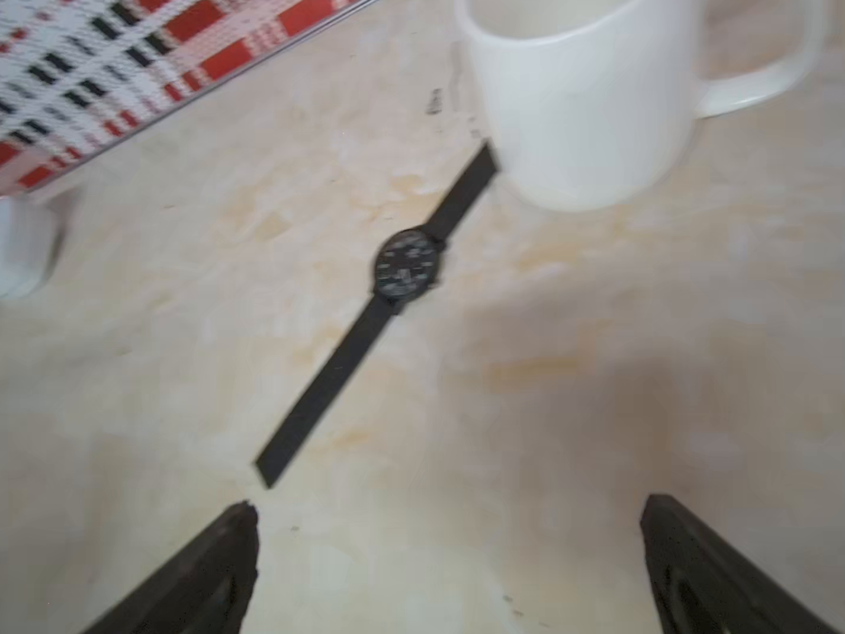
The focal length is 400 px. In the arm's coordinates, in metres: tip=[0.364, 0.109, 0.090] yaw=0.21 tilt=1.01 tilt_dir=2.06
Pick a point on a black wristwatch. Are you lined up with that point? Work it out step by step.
Black wristwatch: at (404, 262)
Going straight down, the gripper lands at: (525, 531)
Offset right in the image ≈ -0.052 m
Offset up in the image ≈ 0.124 m
Image right, in the arm's axes = (cos(yaw), sin(yaw)) = (cos(0.21), sin(0.21)) = (0.978, 0.208)
Image up, in the arm's axes = (-sin(yaw), cos(yaw)) = (-0.208, 0.978)
Move = offset right · image right + offset up · image up = -0.052 · (0.978, 0.208) + 0.124 · (-0.208, 0.978) = (-0.077, 0.110) m
Goal = tip + move = (0.364, 0.109) + (-0.077, 0.110) = (0.287, 0.219) m
Distance to move = √((-0.077)² + 0.110²) = 0.134 m
Lined up (within 0.02 m)? 0.134 ≥ 0.02, so no
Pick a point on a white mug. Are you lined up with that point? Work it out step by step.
White mug: at (576, 81)
Going straight down, the gripper lands at: (525, 531)
Offset right in the image ≈ 0.049 m
Offset up in the image ≈ 0.124 m
Image right, in the arm's axes = (cos(yaw), sin(yaw)) = (cos(0.21), sin(0.21)) = (0.978, 0.208)
Image up, in the arm's axes = (-sin(yaw), cos(yaw)) = (-0.208, 0.978)
Move = offset right · image right + offset up · image up = 0.049 · (0.978, 0.208) + 0.124 · (-0.208, 0.978) = (0.022, 0.131) m
Goal = tip + move = (0.364, 0.109) + (0.022, 0.131) = (0.386, 0.240) m
Distance to move = √(0.022² + 0.131²) = 0.133 m
Lined up (within 0.02 m)? 0.133 ≥ 0.02, so no
